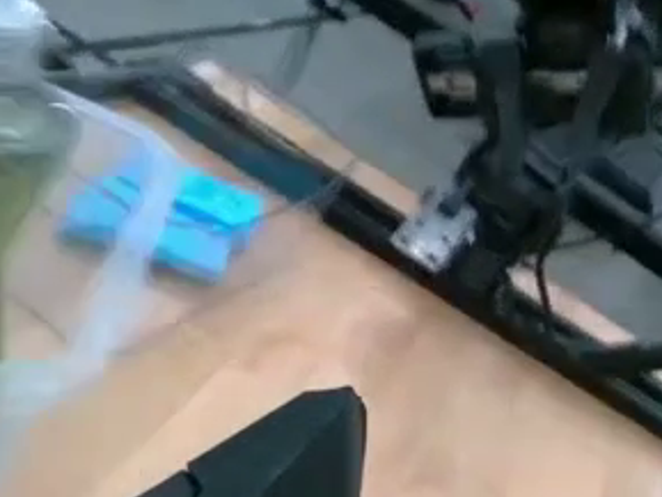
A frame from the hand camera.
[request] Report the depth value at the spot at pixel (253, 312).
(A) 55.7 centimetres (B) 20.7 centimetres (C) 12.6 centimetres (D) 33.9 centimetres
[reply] (A)
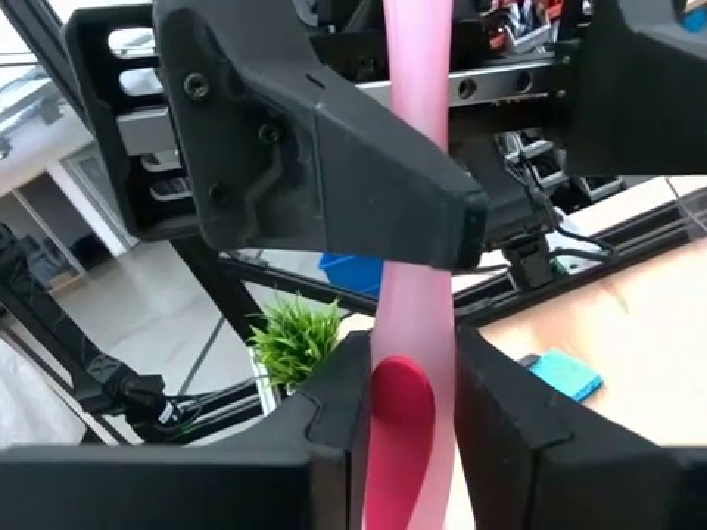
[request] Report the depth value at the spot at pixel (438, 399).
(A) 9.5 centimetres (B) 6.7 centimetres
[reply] (A)
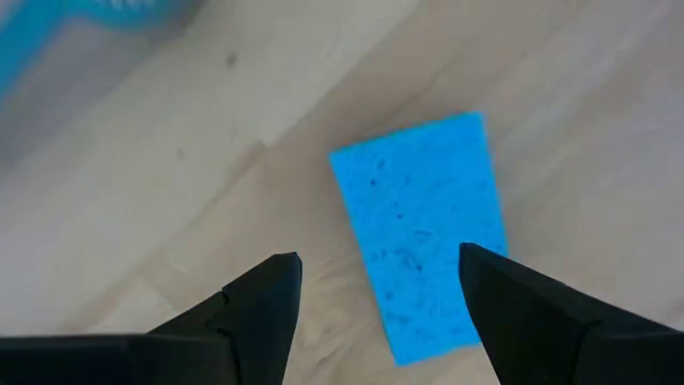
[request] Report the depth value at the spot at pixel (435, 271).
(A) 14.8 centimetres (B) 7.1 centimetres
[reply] (A)
